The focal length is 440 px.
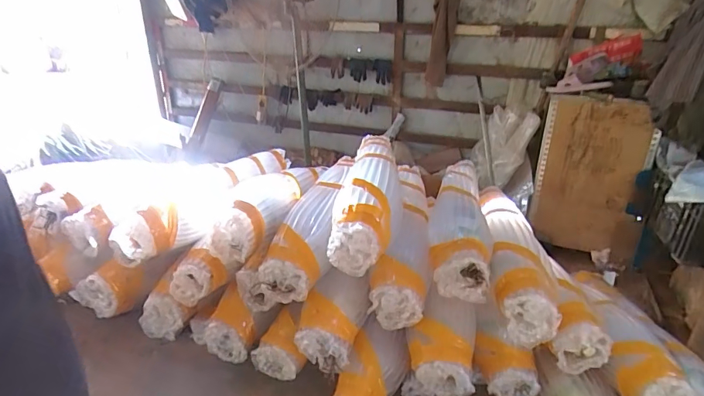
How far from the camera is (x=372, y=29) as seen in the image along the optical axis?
6.327ft

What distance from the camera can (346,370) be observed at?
1158 mm

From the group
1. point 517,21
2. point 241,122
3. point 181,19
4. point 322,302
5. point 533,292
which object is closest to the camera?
point 533,292

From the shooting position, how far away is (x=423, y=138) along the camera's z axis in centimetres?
223.4

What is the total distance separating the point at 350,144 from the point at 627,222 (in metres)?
1.33

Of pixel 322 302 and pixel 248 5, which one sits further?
pixel 248 5

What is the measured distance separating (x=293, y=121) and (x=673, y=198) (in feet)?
5.57

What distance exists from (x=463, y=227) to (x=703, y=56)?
1.11 metres

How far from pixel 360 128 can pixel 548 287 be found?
4.690ft

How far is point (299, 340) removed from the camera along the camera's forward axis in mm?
1120

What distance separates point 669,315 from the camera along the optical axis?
5.007ft

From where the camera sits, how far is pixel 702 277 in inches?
55.53

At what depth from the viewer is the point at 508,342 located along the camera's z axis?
44.22 inches

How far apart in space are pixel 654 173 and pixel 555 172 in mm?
339

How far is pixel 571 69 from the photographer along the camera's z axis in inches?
65.90

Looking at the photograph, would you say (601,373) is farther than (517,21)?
No

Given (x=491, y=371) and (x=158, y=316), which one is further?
(x=158, y=316)

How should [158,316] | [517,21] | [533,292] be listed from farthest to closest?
[517,21], [158,316], [533,292]

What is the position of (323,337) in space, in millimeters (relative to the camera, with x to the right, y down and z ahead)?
(-72, 357, 1123)

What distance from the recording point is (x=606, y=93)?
1.57 metres

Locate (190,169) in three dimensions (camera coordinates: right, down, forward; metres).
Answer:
(-0.650, -0.114, 1.769)

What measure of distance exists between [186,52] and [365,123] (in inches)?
38.16

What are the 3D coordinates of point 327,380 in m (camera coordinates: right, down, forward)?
(-0.071, 0.534, 1.283)
